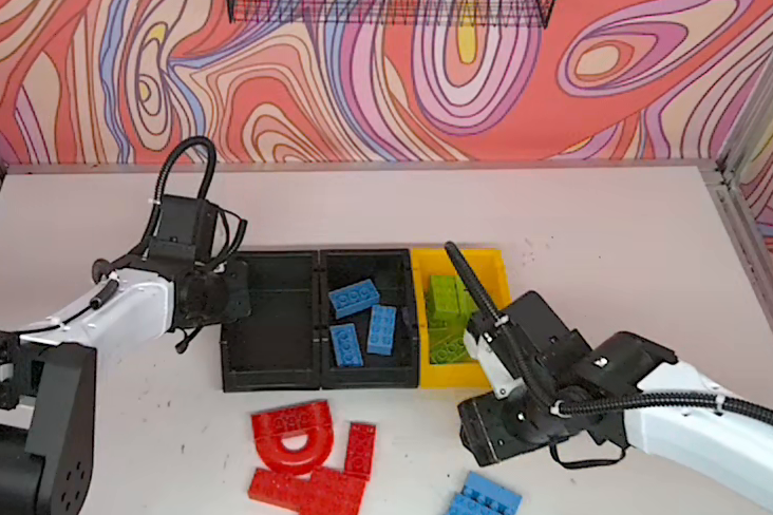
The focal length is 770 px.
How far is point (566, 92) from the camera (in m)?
1.197
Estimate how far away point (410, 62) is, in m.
1.147
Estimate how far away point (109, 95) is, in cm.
117.6
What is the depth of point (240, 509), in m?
0.894
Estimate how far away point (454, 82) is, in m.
1.177
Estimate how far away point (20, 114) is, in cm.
119.7
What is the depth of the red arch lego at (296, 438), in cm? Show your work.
Opposite edges: (258, 446), (333, 431)
True size: about 9.2 cm
Size in the image = sqrt((333 - 258)^2 + (446 - 431)^2) = 76 px
Distance from the camera = focal length * true size / size in the image = 770 * 9.2 / 76 = 93.2 cm
